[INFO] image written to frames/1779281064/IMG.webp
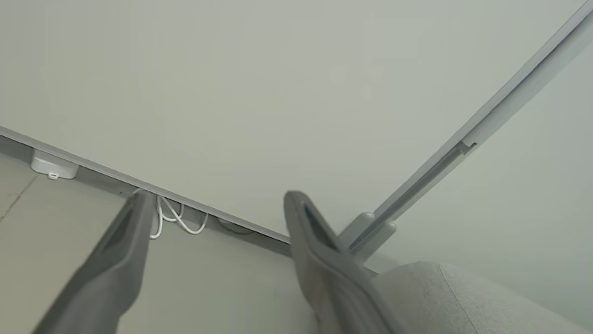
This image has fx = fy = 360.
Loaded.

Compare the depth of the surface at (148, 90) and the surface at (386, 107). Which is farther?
The surface at (386, 107).

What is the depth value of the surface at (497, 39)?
Around 719 mm.

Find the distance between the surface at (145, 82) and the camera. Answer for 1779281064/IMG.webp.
Around 616 mm.

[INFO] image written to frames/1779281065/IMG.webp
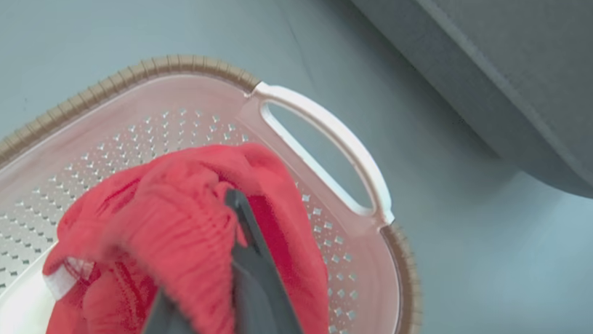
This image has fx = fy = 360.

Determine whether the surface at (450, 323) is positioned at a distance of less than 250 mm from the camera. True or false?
False.

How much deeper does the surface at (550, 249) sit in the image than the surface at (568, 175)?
Around 100 mm.

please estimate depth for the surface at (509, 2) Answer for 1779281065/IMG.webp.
Around 284 mm.

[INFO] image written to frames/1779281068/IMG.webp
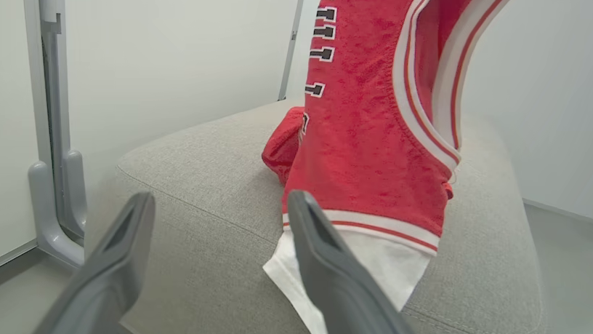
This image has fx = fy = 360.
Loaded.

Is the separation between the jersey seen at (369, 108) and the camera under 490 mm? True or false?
True.

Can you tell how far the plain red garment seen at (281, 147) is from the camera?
Around 399 mm.

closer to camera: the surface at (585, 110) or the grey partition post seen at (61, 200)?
The grey partition post seen at (61, 200).

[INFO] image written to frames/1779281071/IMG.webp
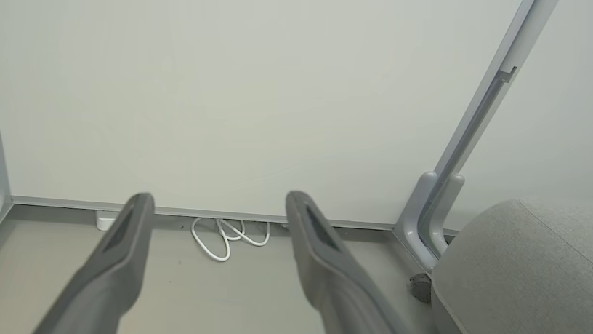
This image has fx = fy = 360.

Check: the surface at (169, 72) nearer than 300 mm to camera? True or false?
False.

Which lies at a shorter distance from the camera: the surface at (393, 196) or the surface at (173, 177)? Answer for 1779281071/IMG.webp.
The surface at (173, 177).

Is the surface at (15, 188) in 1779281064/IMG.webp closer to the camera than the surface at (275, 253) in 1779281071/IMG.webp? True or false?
True.

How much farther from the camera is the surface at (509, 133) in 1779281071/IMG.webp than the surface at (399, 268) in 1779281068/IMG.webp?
593 mm.

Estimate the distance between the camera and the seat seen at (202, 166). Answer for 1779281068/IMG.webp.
Around 447 mm.

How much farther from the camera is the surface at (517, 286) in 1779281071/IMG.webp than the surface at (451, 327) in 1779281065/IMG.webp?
182 mm.

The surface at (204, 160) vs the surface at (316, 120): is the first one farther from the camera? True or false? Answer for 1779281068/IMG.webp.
True.

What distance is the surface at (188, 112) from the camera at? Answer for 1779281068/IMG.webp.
Around 994 mm.

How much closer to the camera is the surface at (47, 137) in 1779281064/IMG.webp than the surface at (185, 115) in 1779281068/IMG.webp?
355 mm.

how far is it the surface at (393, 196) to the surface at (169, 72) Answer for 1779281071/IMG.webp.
Around 596 mm.

